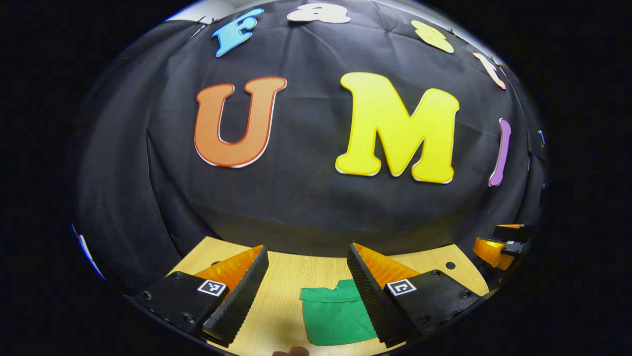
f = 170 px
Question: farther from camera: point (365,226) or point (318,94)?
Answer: point (365,226)

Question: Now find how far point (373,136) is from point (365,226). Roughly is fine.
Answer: 303 mm

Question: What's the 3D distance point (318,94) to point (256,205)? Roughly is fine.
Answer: 412 mm

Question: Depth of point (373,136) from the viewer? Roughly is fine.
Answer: 411 mm

